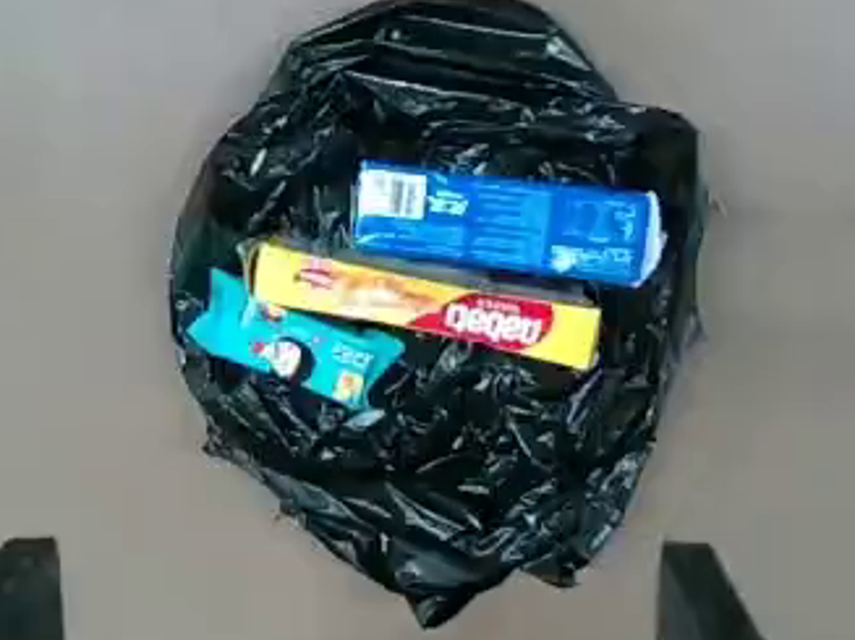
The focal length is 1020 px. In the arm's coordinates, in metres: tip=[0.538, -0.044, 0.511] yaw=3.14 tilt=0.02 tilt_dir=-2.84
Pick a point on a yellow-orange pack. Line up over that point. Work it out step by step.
Yellow-orange pack: at (422, 304)
Where the gripper would land: (405, 225)
Error right in the image: about 0.010 m
Error up in the image: about -0.042 m
Image right, in the arm's axes = (cos(yaw), sin(yaw)) = (cos(3.14), sin(3.14)) = (-1.000, 0.002)
Image up, in the arm's axes = (-sin(yaw), cos(yaw)) = (-0.002, -1.000)
Move = error right * image right + error up * image up = 0.010 * (-1.000, 0.002) + (-0.042) * (-0.002, -1.000) = (-0.010, 0.042) m
Goal = tip + move = (0.538, -0.044) + (-0.010, 0.042) = (0.528, -0.002) m
Length of the move = sqrt((-0.010)^2 + 0.042^2) = 0.043 m
Lined up already (within 0.02 m)? 0.043 >= 0.02, so no
